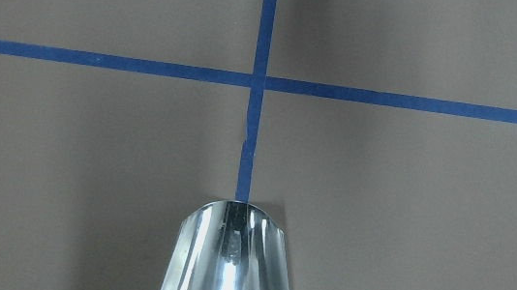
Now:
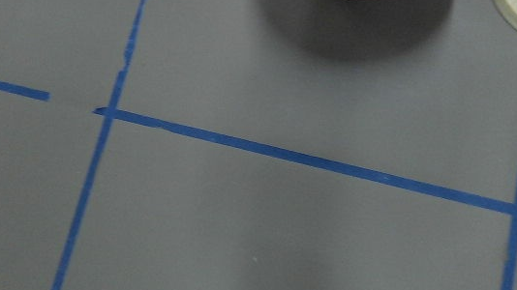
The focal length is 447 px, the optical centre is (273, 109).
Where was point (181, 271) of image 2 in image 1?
out of view
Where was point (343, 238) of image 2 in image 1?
[50, 137]
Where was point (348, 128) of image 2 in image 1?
out of view
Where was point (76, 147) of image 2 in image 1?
out of view
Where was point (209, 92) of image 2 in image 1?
out of view
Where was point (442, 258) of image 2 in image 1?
[171, 147]
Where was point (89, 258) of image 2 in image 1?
out of view
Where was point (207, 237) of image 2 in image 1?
out of view
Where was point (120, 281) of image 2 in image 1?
out of view
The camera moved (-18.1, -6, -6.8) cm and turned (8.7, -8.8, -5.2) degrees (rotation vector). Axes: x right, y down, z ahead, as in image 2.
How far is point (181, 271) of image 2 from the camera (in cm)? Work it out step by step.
Match in image 1: out of view, so can't triangulate
Depth ~ 42.4 cm
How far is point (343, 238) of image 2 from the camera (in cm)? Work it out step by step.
Match in image 1: (50, 137)
Lens distortion: small
With the camera's turn undone = (50, 137) rotated by (-8.7, 8.8, 5.2) degrees = (123, 186)
Shift in x = 123 - 343 = -220 px
Pixels from centre = 123 - 273 = -150 px
Depth = (focal length * move right - pixels from centre * move ahead) / shift = (447 * (-18.1) - (-150) * (-6.8)) / (-220) = (-8090.7 - 1020) / (-220) = -9110.7 / (-220) = 41.4 cm
